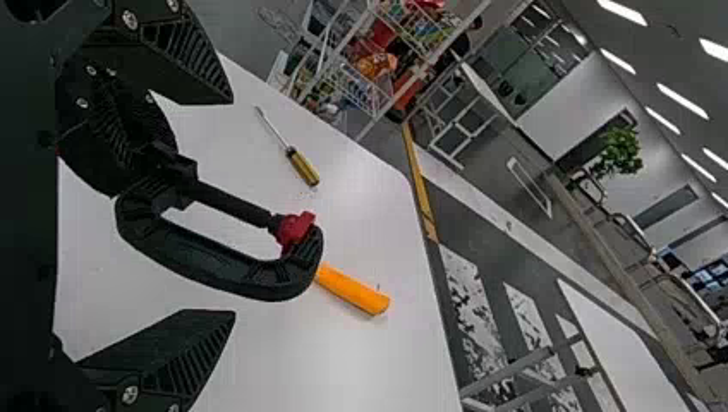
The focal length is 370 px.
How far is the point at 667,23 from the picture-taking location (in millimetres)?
4626

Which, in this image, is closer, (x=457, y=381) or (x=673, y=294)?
(x=457, y=381)

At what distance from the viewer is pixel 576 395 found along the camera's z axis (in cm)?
244.7

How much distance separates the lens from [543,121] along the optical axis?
6.871 m

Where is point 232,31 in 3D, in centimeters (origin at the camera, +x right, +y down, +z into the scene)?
(-93.4, -117.6, 252.5)

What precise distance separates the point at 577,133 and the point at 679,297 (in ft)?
11.082

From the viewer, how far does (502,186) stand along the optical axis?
4731mm

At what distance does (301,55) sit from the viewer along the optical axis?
7.296 feet

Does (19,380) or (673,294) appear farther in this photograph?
(673,294)

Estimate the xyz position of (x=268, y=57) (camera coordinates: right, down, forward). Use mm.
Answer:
(-711, -1033, 2613)

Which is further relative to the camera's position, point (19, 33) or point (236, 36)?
point (236, 36)

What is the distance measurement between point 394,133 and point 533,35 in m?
4.612

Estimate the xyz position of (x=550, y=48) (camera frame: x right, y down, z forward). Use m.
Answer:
(3.128, -2.699, 6.425)

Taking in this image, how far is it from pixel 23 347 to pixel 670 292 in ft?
27.885

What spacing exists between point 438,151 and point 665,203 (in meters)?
6.142

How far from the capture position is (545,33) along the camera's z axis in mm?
6347

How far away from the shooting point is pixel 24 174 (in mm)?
84

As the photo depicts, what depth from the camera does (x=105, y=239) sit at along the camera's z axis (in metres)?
0.347

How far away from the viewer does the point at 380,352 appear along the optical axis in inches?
19.02

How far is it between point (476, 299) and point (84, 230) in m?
2.311

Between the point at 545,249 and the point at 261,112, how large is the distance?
4.199 m

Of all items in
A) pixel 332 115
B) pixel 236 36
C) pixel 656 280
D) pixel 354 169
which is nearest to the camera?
pixel 354 169

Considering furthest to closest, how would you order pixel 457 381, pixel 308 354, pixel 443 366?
pixel 457 381
pixel 443 366
pixel 308 354
